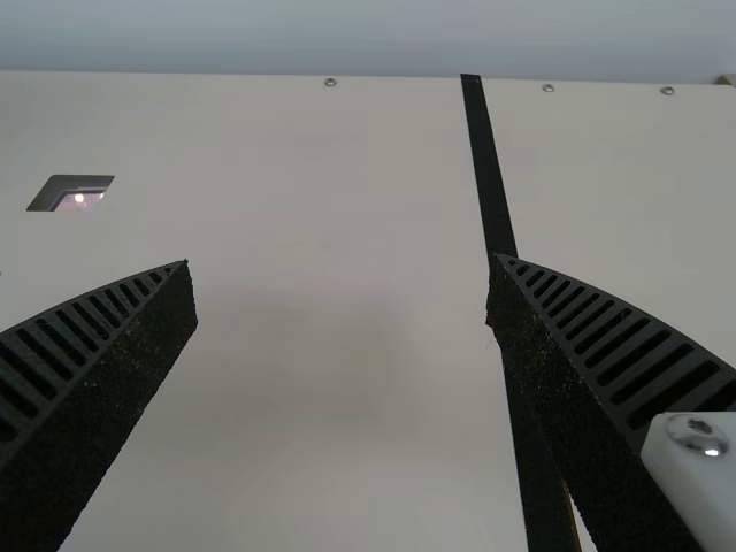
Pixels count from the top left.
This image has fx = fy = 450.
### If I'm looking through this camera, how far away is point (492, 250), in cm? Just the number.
37.1

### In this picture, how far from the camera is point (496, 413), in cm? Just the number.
28.4

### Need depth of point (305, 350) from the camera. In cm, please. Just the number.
31.4

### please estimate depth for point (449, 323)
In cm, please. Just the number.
32.6

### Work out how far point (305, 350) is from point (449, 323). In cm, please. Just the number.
10.4

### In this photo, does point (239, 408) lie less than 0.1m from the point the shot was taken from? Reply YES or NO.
NO.

